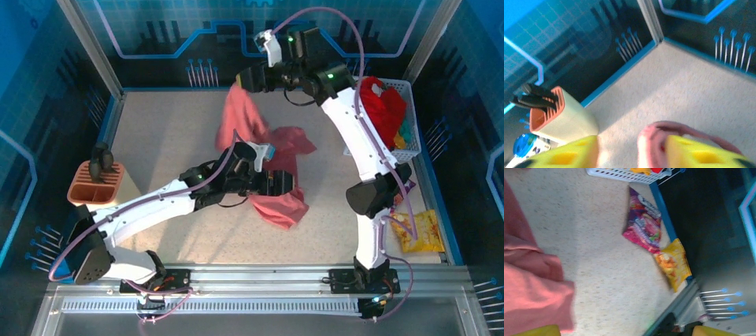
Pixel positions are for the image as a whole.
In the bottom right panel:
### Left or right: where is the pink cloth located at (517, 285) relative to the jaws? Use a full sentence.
In the photo, the pink cloth located at (517, 285) is found to the left of the gripper.

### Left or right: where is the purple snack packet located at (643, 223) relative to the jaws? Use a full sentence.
In the photo, the purple snack packet located at (643, 223) is found to the right of the gripper.

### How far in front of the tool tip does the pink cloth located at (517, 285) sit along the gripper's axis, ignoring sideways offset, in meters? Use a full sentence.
Measured along the approach axis, the fingertips are short of the pink cloth located at (517, 285) by 0.120 meters.

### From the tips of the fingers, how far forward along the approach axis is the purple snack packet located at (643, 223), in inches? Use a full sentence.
Along the gripper's pointing direction, the purple snack packet located at (643, 223) lies ahead of the fingertips by 14.7 inches.

